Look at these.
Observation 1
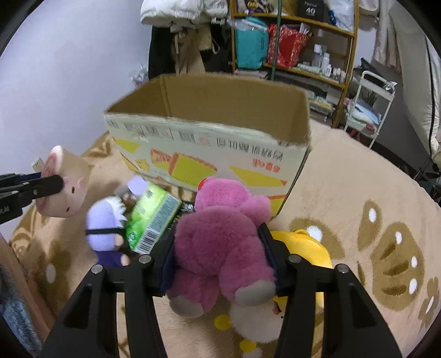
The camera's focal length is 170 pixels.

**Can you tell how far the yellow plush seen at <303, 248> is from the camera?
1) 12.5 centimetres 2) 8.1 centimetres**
1)

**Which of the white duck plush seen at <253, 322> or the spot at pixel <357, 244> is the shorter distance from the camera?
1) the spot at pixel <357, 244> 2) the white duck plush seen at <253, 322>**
2)

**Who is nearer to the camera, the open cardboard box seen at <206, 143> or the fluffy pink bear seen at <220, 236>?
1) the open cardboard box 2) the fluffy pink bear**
2)

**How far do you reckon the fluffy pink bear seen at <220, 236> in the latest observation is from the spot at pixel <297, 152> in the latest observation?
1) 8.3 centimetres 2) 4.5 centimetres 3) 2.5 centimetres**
1)

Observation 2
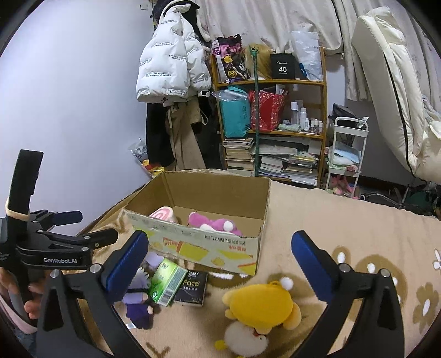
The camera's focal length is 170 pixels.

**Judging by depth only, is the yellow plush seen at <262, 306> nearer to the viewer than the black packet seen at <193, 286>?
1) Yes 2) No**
1)

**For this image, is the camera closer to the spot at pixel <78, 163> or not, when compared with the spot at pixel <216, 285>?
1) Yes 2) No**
2)

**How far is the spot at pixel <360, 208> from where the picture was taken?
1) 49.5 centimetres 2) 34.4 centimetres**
2)

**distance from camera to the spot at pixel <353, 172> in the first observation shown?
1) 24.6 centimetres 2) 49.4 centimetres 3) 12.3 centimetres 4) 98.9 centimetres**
1)

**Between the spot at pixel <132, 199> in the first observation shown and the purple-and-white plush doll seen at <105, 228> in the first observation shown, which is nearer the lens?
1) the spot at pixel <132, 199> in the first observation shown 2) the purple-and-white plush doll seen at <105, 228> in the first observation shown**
2)

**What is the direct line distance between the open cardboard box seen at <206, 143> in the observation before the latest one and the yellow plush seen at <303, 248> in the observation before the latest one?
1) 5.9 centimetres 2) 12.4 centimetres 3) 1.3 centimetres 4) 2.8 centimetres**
2)

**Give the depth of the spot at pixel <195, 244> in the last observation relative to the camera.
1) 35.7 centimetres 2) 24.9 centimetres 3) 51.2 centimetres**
2)

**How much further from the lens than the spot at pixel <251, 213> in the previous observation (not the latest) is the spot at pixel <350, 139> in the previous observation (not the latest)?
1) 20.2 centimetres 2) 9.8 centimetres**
1)

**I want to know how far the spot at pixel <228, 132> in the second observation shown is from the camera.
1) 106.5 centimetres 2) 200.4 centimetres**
1)

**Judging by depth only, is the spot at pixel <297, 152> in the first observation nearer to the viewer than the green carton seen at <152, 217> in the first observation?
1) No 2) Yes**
2)

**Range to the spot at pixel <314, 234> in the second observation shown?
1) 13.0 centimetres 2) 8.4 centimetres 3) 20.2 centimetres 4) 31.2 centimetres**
4)

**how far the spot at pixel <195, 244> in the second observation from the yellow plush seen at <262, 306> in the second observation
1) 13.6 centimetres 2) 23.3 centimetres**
1)

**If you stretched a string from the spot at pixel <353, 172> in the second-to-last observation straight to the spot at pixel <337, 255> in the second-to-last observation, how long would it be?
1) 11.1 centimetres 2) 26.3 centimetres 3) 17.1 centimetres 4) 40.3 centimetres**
3)

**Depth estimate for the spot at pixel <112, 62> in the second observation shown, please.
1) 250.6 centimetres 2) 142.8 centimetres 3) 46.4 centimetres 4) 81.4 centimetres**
4)

